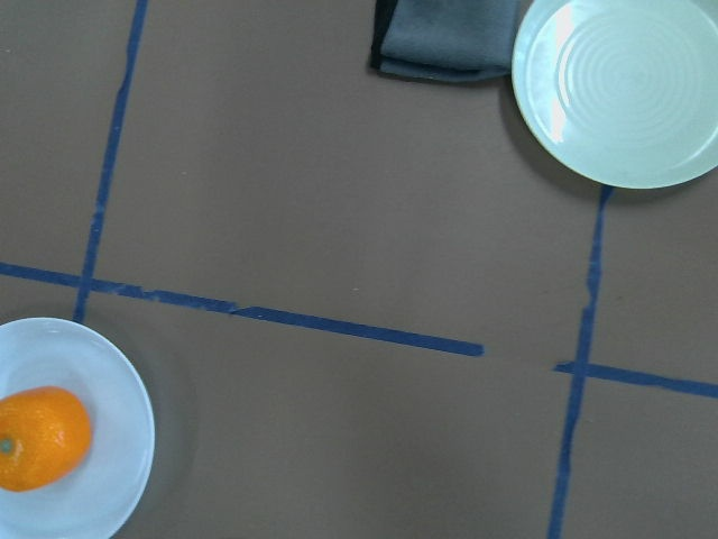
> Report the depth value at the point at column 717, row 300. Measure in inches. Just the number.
15.3
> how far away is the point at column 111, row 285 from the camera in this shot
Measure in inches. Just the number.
16.7
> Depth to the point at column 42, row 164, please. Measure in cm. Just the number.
43.6
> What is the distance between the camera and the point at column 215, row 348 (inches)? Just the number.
16.3
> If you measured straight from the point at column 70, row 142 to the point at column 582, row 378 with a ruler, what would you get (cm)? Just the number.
45.6
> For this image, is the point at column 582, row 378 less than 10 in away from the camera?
no
